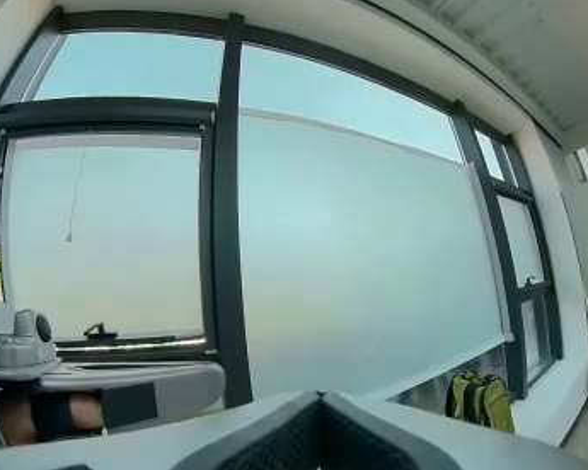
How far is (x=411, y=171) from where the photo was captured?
1323 mm

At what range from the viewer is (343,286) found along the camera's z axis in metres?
0.97

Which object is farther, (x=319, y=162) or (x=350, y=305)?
(x=319, y=162)

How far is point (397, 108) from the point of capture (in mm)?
1526

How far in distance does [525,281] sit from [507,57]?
1834mm

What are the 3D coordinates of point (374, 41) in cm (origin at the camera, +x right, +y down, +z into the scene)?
(43.1, -114.2, 129.2)

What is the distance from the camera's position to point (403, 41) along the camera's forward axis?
127.0 centimetres

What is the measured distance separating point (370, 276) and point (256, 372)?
584 millimetres

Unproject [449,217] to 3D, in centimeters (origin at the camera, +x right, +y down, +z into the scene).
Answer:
(89.2, -12.1, 133.6)

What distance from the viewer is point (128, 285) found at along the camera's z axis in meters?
0.83

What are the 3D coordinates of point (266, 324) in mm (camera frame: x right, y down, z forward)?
(-95, 297, 829)

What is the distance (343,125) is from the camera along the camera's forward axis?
4.199 feet

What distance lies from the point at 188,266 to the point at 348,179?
759 mm

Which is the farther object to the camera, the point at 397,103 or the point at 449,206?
the point at 397,103

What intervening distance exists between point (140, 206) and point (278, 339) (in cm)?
68.9

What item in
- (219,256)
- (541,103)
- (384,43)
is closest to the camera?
(219,256)

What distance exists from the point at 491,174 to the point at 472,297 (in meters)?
1.18

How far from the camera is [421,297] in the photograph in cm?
109.2

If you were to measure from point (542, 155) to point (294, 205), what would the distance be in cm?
246.5

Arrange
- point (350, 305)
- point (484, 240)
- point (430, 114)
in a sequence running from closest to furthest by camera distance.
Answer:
point (350, 305)
point (484, 240)
point (430, 114)

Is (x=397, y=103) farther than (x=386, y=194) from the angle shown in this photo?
Yes

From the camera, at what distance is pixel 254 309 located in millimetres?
832

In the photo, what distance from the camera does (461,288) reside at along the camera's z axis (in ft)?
3.97
